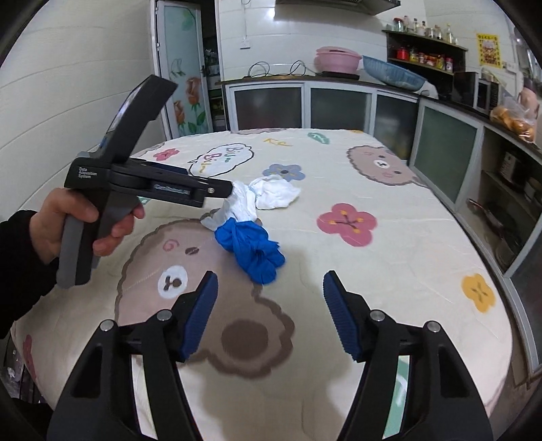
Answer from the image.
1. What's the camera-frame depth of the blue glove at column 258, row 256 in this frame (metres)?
Maybe 0.208 metres.
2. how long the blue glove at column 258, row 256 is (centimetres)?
My estimate is 8.0 centimetres.
